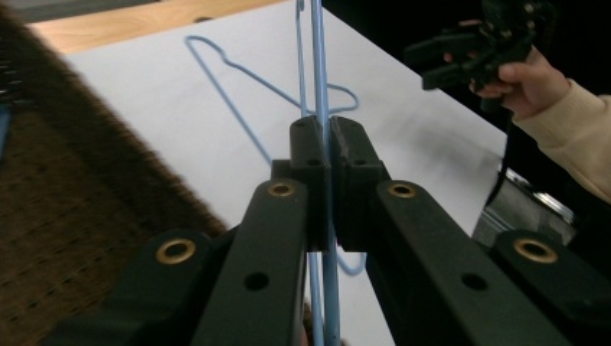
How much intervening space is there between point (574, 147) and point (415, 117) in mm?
209

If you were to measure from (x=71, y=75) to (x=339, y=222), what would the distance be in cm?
20.6

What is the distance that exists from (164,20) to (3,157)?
1.046 ft

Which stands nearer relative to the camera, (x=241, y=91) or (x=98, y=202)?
(x=98, y=202)

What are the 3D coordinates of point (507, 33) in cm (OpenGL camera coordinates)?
(22.3, 15.4, -34.2)

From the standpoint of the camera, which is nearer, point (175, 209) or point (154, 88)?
point (175, 209)

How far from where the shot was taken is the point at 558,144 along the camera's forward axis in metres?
0.41

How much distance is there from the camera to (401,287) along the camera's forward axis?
0.240 ft

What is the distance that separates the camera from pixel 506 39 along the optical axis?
1.133 feet

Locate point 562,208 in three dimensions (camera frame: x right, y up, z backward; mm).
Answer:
(1320, -180, -1591)

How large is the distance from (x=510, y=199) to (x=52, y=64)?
174.3 cm

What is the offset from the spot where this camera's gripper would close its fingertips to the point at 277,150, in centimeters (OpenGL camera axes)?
(-3.9, 2.2, -26.9)

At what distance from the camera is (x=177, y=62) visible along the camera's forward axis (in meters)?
0.41

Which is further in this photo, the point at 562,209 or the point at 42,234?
the point at 562,209

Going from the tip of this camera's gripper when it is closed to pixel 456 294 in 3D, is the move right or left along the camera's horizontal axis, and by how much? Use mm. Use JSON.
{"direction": "right", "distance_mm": 20}

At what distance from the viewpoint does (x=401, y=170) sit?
426 mm

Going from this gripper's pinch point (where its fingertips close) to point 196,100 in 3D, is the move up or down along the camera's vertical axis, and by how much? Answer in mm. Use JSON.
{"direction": "up", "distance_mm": 85}

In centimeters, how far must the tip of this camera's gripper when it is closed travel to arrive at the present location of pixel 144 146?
12.7

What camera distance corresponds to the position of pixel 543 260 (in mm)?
61

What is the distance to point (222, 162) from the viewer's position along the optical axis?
341 millimetres

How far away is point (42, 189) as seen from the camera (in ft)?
0.86

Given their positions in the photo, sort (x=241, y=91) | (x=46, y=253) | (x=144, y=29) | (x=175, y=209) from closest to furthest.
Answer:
1. (x=175, y=209)
2. (x=46, y=253)
3. (x=241, y=91)
4. (x=144, y=29)

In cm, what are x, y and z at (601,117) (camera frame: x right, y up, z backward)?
(35.9, 6.8, -37.7)

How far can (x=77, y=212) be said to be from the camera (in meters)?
0.26

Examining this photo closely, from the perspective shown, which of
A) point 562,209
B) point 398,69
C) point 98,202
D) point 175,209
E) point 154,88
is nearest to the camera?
point 175,209

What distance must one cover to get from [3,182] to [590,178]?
2.072 feet

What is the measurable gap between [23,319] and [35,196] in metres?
0.10
